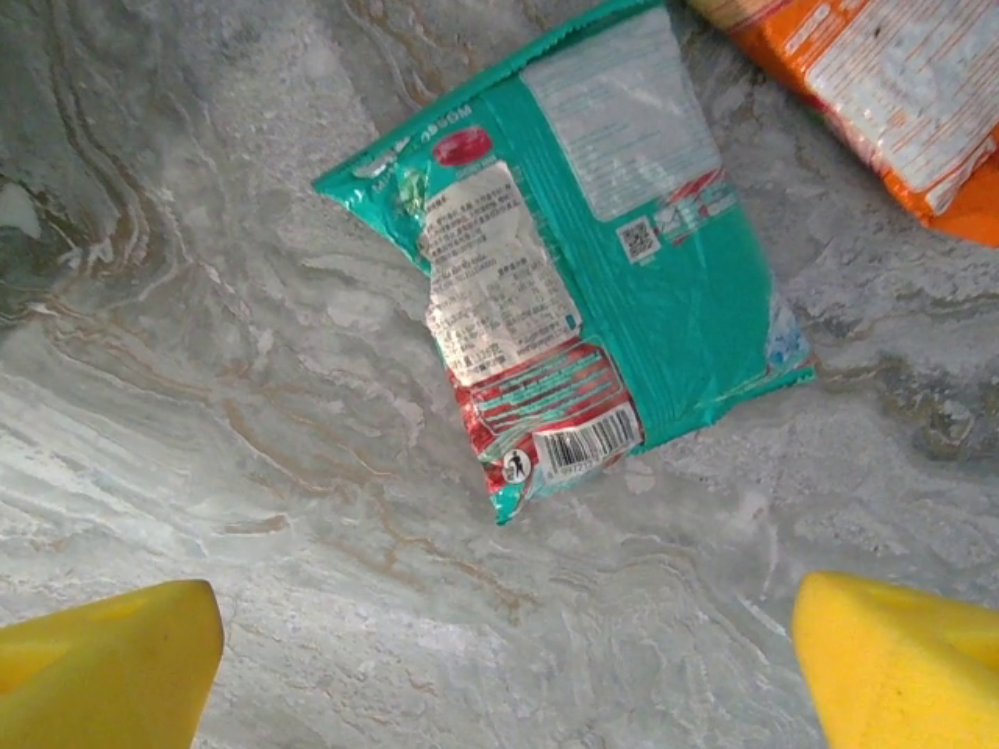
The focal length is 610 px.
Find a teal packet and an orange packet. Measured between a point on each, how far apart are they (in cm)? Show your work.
Teal packet: at (609, 311), depth ≈ 19.6 cm
Orange packet: at (899, 74), depth ≈ 20.5 cm
Difference in the image plane ≈ 12.9 cm
Depth difference = 20.5 - 19.6 = 0.9 cm
Total distance = √(difference in the image plane² + depth difference²) = √(12.9² + 0.9²) = 12.9 cm
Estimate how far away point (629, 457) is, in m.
0.236
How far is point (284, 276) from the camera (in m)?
0.229
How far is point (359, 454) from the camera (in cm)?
23.3
